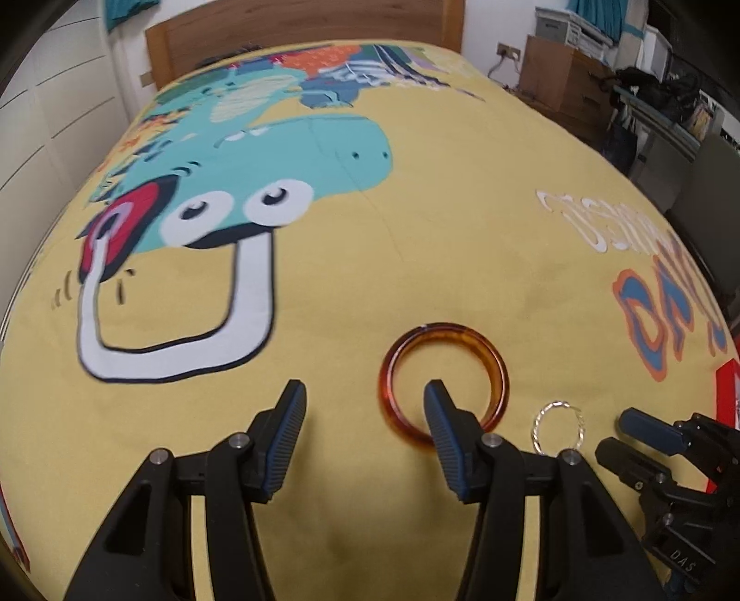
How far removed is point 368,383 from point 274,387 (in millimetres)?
54

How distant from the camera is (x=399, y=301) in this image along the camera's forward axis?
18.2cm

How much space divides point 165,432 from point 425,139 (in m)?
0.424

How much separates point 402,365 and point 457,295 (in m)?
0.063

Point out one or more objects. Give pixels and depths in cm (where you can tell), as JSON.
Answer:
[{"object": "yellow bedspread", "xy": [416, 230], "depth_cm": 21.8}, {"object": "amber bangle", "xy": [497, 364]}, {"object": "thin twisted silver hoop", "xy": [558, 426]}, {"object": "desk", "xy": [656, 117]}]

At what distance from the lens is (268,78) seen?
63.4cm

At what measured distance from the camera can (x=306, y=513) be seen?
118mm

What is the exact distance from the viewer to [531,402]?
0.477 ft

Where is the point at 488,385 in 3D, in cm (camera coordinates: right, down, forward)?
(7.2, 4.4, 15.3)

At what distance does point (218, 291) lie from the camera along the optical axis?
0.188 m

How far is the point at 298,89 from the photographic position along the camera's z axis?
528 millimetres

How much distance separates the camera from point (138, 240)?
228mm

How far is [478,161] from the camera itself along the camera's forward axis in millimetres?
302

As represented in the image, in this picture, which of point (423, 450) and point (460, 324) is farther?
point (460, 324)

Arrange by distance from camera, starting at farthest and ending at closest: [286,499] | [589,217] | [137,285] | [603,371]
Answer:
[589,217] > [137,285] > [603,371] > [286,499]

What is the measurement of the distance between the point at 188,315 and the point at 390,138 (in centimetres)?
32.3

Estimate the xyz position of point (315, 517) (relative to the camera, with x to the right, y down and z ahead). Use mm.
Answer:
(-26, 107, 118)

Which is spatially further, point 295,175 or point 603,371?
point 295,175
